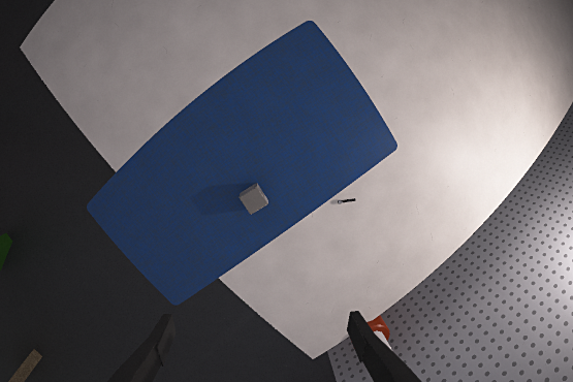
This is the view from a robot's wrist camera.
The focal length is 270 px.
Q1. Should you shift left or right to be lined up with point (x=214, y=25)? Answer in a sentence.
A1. Relative to the gripper, point (x=214, y=25) is on the left.

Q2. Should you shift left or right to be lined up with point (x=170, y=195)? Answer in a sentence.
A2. Relative to the gripper, point (x=170, y=195) is on the left.

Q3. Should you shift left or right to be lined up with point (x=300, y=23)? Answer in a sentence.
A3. Relative to the gripper, point (x=300, y=23) is on the right.

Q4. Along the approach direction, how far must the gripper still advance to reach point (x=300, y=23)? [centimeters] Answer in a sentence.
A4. Ignoring sideways offset, point (x=300, y=23) is ahead of the fingertips along the tool axis by 32.1 cm.

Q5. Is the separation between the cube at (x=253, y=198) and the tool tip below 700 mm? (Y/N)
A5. Y

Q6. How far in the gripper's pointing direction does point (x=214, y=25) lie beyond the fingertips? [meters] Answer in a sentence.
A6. In the gripper's forward direction, the gap from the tips to point (x=214, y=25) measures 0.319 m.

